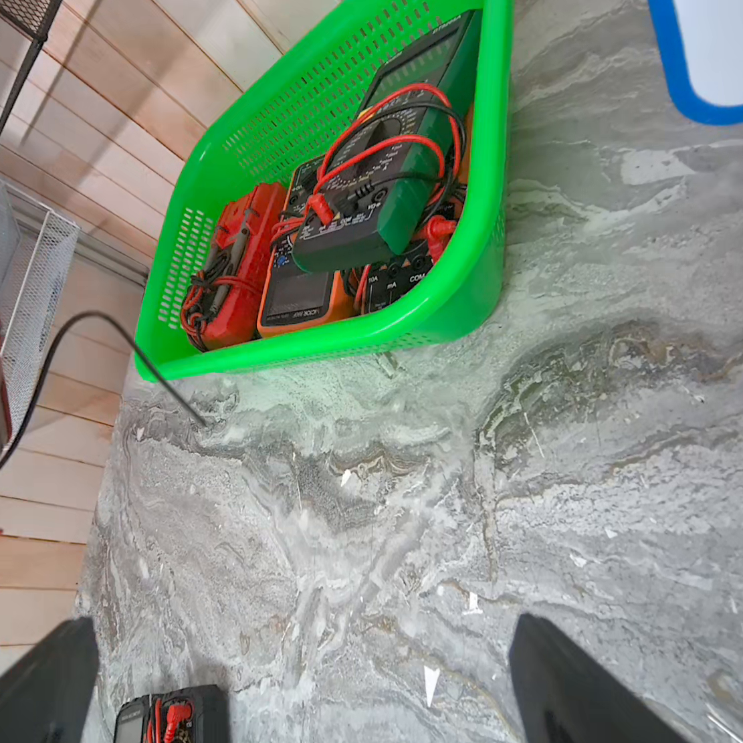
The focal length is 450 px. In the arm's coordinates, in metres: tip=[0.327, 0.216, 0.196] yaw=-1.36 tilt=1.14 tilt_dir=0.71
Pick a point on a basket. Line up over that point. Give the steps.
Basket: at (497, 169)
Going straight down, the gripper lands at: (593, 639)
Gap right in the image ≈ 0.034 m (measured parallel to the ground, though from here the point appears left of the landing spot)
Gap up in the image ≈ 0.182 m
Image right, in the arm's axes = (cos(yaw), sin(yaw)) = (cos(-1.36), sin(-1.36)) = (0.209, -0.978)
Image up, in the arm's axes = (-sin(yaw), cos(yaw)) = (0.978, 0.209)
Move = gap right · image right + gap up · image up = 0.034 · (0.209, -0.978) + 0.182 · (0.978, 0.209) = (0.185, 0.005) m
New position = tip + move = (0.327, 0.216) + (0.185, 0.005) = (0.512, 0.221) m
Distance to move = √(0.185² + 0.005²) = 0.185 m
Lined up already (within 0.02 m)? 0.185 ≥ 0.02, so no
